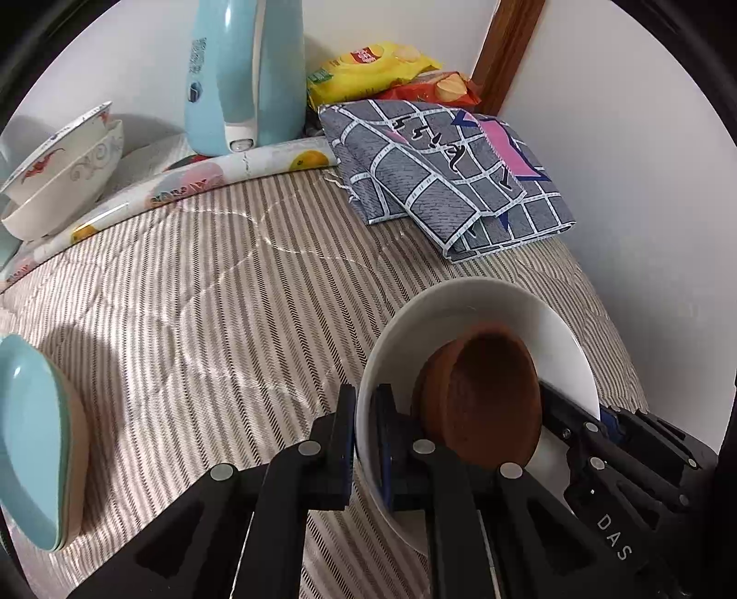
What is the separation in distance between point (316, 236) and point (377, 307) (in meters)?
0.077

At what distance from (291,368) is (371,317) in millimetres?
63

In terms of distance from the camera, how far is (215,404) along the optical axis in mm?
145

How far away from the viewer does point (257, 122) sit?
0.214 m

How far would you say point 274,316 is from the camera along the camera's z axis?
0.177 meters

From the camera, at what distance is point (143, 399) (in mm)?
133

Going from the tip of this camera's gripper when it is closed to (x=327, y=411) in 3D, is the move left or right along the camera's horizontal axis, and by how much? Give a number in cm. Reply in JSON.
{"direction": "left", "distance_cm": 2.1}

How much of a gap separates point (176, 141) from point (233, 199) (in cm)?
20.0

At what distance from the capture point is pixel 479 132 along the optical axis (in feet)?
0.802

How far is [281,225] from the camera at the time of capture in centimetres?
21.6

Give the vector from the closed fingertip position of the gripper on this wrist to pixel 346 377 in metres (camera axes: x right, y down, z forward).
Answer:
(-0.010, 0.000, 0.037)

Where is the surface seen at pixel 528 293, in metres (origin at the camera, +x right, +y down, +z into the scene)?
(0.081, -0.013, 0.122)

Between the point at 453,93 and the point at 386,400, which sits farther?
the point at 453,93

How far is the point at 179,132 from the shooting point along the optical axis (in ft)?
0.913

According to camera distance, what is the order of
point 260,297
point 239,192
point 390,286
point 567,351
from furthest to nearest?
point 239,192
point 390,286
point 260,297
point 567,351

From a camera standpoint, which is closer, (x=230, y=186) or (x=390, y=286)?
(x=390, y=286)

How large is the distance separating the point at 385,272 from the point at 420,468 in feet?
0.524

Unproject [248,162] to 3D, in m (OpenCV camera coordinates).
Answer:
(-0.106, -0.145, 0.215)

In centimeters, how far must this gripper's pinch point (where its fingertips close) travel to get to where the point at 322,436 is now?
4.7

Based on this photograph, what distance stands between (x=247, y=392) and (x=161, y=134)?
0.407 metres

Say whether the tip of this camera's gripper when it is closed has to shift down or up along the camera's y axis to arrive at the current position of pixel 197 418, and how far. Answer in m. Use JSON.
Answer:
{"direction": "down", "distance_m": 0.023}

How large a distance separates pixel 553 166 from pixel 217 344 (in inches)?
21.43

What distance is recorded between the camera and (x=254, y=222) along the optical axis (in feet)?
0.700

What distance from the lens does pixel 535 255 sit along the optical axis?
0.264 meters

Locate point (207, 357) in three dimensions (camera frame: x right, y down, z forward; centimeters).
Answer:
(-9.7, 2.3, 15.6)

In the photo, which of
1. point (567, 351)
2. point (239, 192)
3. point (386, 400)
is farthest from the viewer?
point (239, 192)
